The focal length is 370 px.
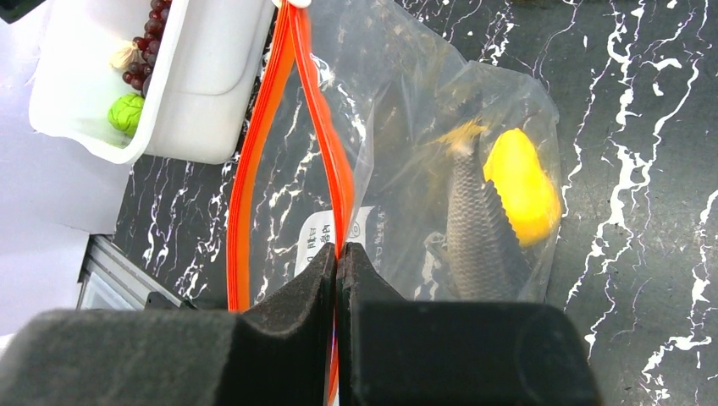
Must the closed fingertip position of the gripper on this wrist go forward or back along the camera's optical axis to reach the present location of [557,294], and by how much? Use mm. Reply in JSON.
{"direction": "forward", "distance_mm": 151}

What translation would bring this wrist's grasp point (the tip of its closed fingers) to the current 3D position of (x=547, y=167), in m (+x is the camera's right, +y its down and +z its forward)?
(0.168, -0.051, 0.162)

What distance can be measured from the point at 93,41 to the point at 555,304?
709 millimetres

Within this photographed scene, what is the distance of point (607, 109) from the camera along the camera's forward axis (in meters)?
0.296

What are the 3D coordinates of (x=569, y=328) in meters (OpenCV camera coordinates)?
(0.019, 0.011, 0.033)

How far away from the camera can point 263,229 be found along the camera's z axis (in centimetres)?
47.2

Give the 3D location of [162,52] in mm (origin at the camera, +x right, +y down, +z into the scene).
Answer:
(-200, -157, 371)

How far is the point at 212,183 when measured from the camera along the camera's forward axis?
1.750ft

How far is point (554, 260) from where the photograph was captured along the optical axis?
30.4 centimetres

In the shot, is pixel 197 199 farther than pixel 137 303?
No

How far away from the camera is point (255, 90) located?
51.0 centimetres

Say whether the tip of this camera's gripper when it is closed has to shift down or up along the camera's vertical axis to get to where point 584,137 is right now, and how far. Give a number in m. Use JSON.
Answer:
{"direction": "up", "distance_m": 0.075}

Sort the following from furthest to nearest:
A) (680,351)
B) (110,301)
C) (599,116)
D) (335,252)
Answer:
1. (110,301)
2. (599,116)
3. (680,351)
4. (335,252)

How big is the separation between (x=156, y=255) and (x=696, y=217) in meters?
0.658

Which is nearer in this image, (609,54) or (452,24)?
(609,54)

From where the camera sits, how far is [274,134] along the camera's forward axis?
0.481m

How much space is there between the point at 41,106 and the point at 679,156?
2.465ft

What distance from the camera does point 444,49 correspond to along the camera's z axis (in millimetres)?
370

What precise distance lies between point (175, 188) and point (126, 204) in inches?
5.68

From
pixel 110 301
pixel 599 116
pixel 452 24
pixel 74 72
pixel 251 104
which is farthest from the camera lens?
pixel 110 301

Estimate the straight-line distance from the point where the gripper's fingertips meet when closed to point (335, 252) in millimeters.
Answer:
15

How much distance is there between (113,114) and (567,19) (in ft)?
2.018

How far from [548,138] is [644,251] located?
11.4 centimetres

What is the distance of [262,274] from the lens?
46.6cm

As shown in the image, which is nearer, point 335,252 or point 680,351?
point 335,252

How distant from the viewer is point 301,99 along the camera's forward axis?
465mm

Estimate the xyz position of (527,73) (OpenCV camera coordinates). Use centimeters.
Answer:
(15.3, -12.1, 33.0)
